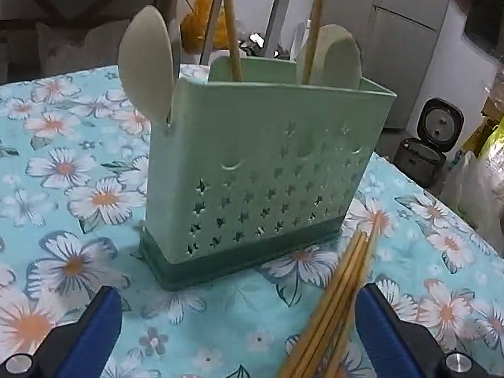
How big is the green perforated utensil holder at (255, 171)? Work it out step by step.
Physical size ≈ 15.2 cm
Edges: (259, 263), (277, 61)
Apparent size = sqrt((277 - 259)^2 + (263 - 61)^2) = 203 px
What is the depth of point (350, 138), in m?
0.261
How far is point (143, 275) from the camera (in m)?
0.239
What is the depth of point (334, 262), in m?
0.290
